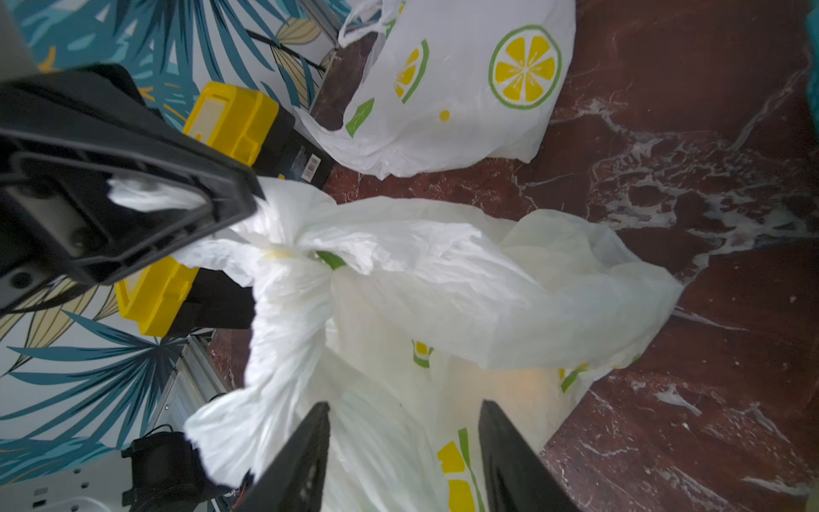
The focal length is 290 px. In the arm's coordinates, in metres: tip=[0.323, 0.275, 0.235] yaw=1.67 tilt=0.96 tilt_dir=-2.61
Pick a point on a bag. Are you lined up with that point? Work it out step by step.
Bag: at (453, 100)
Going straight down, the gripper lands at: (523, 390)
Offset right in the image ≈ -0.018 m
Offset up in the image ≈ 0.262 m
Image right, in the arm's axes = (cos(yaw), sin(yaw)) = (cos(1.67), sin(1.67)) = (-0.099, 0.995)
Image up, in the arm's axes = (-sin(yaw), cos(yaw)) = (-0.995, -0.099)
Move = offset right · image right + offset up · image up = -0.018 · (-0.099, 0.995) + 0.262 · (-0.995, -0.099) = (-0.259, -0.044) m
New position = tip + move = (0.323, 0.275) + (-0.259, -0.044) = (0.064, 0.231) m
Length of the move = √((-0.259)² + (-0.044)²) = 0.263 m
Lined up (within 0.02 m)? 0.263 ≥ 0.02, so no
